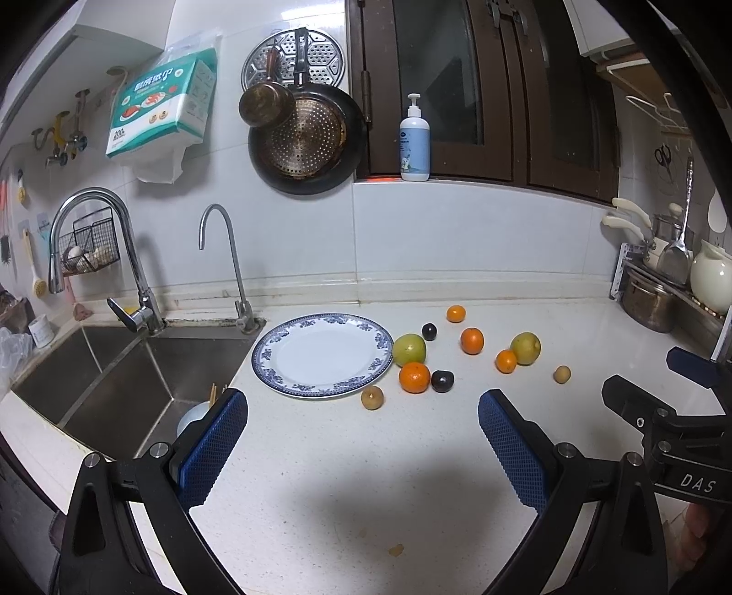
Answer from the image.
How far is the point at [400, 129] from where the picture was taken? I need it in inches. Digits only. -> 18
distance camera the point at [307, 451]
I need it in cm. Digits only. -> 27
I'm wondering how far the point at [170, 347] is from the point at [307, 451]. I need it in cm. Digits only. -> 46
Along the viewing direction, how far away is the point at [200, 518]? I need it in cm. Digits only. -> 18
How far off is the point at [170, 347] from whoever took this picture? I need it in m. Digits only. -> 0.53
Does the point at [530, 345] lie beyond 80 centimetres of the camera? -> no
